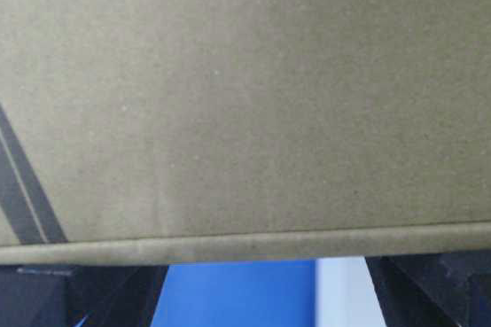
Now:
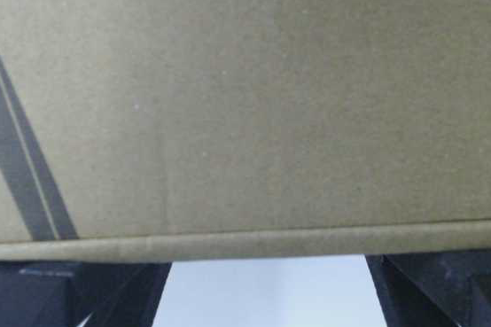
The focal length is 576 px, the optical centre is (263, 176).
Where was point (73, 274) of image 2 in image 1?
on the gripper
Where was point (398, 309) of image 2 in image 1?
on the gripper
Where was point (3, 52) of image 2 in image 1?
out of view
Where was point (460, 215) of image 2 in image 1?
moved
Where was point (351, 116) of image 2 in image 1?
moved
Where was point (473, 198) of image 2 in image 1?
moved
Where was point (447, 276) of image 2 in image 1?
on the gripper
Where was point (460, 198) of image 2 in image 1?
moved
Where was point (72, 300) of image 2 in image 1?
on the gripper
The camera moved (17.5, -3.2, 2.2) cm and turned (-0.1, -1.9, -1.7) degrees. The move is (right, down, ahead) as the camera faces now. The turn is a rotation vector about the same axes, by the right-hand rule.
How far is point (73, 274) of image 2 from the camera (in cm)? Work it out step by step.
Same point in image 1: it moves with the camera, so can't triangulate
Depth by eye ≈ 9.0 cm
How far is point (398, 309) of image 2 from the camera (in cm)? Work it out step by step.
Same point in image 1: it moves with the camera, so can't triangulate
Depth by eye ≈ 12.8 cm
